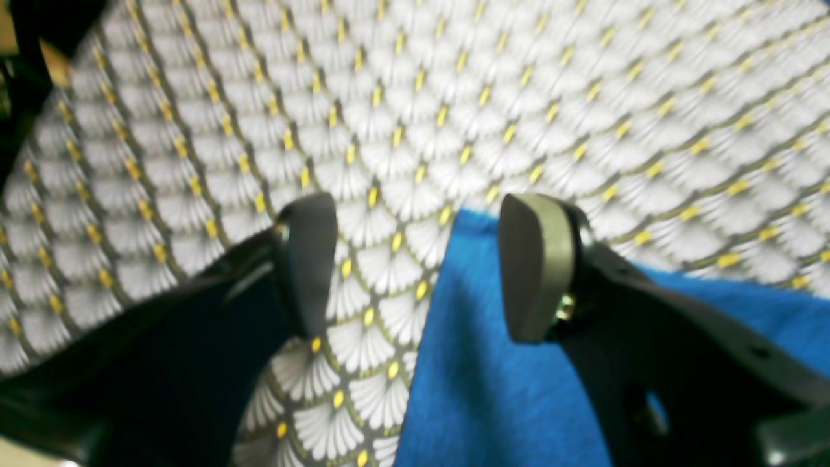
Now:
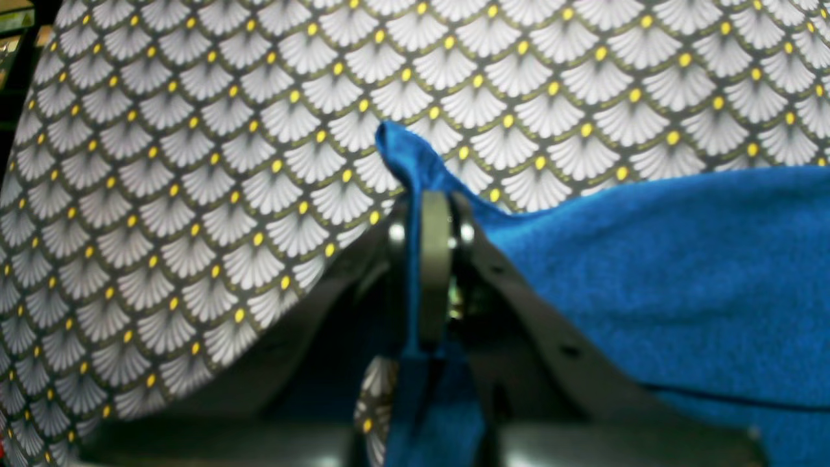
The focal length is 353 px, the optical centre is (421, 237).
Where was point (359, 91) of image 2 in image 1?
[336, 381]
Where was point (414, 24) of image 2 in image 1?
[410, 310]
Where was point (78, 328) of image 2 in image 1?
out of view
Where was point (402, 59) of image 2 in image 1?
[390, 352]
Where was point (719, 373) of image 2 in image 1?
out of view
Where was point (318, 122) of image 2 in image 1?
[282, 412]
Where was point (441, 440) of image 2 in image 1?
out of view
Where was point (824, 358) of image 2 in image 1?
out of view
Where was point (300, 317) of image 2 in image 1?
on the gripper
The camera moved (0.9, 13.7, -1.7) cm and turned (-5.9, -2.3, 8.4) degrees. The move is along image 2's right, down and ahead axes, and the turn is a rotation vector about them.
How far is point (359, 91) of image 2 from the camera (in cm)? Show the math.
In image 1: (336, 381)
Lens distortion: small
With the camera's turn undone = (336, 381) rotated by (5.9, 2.3, -8.4) degrees = (372, 349)
Shift in y = 349 − 91 = 258 px
Pixels from centre = 349 − 237 = 112 px
Depth = (focal length × move down − pixels from centre × move ahead) ÷ shift = (353 × 13.7 − 112 × (-1.7)) ÷ 258 = (4836.1 − (-190.4)) ÷ 258 = 5026.5 ÷ 258 = 19.5 cm
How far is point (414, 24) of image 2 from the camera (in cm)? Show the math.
In image 1: (410, 310)
Lens distortion: small
With the camera's turn undone = (410, 310) rotated by (5.9, 2.3, -8.4) degrees = (432, 273)
Shift in y = 273 − 24 = 249 px
Pixels from centre = 273 − 237 = 36 px
Depth = (focal length × move down − pixels from centre × move ahead) ÷ shift = (353 × 13.7 − 36 × (-1.7)) ÷ 249 = (4836.1 − (-61.2)) ÷ 249 = 4897.3 ÷ 249 = 19.7 cm
